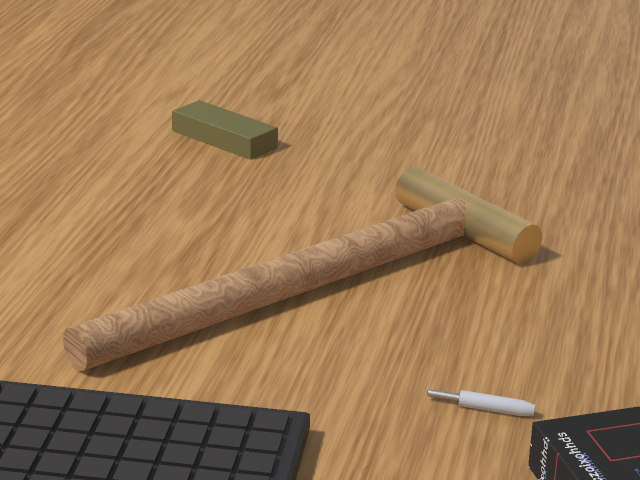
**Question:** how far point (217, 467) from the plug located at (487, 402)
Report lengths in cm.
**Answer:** Around 16.1cm.

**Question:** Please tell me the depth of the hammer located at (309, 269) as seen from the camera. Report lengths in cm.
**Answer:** Around 96.4cm.

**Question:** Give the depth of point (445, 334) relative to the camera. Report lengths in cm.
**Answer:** Around 93.8cm.

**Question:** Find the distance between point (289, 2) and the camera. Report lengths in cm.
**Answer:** Around 148.3cm.

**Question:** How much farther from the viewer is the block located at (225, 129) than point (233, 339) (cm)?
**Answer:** Around 23.7cm.

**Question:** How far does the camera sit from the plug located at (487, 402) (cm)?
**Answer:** Around 86.0cm.

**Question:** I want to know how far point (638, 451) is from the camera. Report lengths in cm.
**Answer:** Around 78.4cm.

